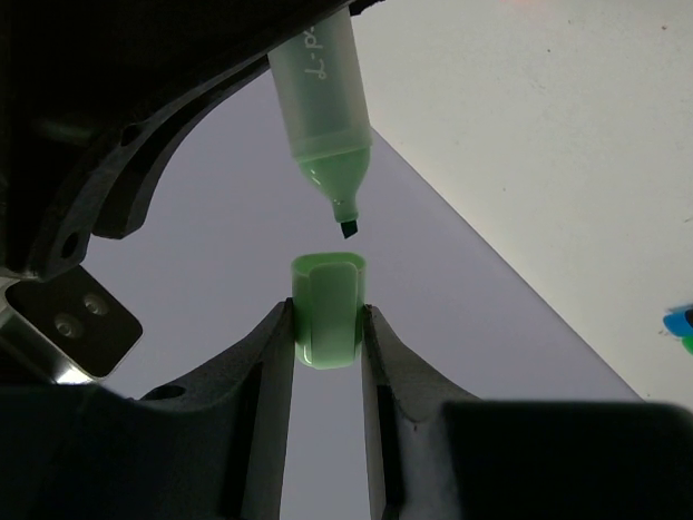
Input: how far away is the green pen at 324,104 from the camera in this shot
[meters]
Output: 0.116 meters
Input: The point at 289,474 nearer to the lens than the point at 634,290?
Output: nope
Input: Please determine how far apart the pale green cap at 328,308 and the green pen at 324,104 are. [meters]
Output: 0.061 meters
Input: The point at 437,129 closer than the point at 333,307?
Output: nope
Input: Which one's nearer, the point at 626,368 or the pale green cap at 328,308?
Output: the pale green cap at 328,308
Input: Give me the difference in range between the point at 433,166 and the point at 193,388, the first being farther. [meters]
Output: 0.553 meters
